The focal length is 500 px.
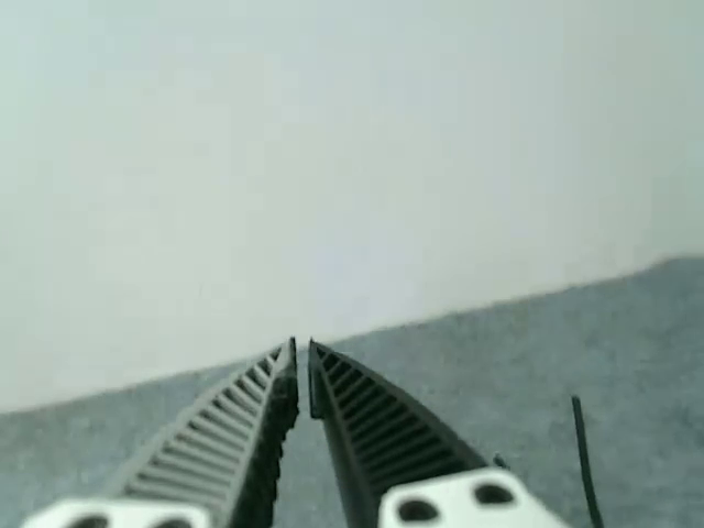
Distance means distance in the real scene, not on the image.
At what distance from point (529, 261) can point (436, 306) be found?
10.4 centimetres

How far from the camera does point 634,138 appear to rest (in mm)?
456

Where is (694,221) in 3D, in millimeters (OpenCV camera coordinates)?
(345, -43, 497)

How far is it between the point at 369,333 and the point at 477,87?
25.9 centimetres

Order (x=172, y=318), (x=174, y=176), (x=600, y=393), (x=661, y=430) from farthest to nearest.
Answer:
(x=172, y=318) → (x=174, y=176) → (x=600, y=393) → (x=661, y=430)

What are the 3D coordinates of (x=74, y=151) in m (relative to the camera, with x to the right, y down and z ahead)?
(-0.235, -0.097, 0.426)

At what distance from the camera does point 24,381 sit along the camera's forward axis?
52.2 cm

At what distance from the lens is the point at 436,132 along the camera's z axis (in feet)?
1.447

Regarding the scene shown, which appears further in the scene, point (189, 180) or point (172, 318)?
point (172, 318)

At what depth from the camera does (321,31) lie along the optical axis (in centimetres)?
39.9

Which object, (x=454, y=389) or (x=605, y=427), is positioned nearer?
(x=605, y=427)

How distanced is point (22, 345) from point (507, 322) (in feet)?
1.599

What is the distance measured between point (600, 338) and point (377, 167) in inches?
9.74

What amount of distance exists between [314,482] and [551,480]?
16.4 centimetres

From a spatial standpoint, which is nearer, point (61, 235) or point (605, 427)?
point (605, 427)

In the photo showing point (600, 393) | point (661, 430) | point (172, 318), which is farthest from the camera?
point (172, 318)

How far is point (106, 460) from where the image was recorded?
43.6cm

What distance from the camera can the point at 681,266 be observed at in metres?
0.502

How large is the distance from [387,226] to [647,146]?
0.819 feet

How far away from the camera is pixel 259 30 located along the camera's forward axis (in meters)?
0.395

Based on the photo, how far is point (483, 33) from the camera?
408mm

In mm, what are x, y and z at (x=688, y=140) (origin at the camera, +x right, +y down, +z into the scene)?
(314, -115, 460)

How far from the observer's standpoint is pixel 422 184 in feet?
1.512
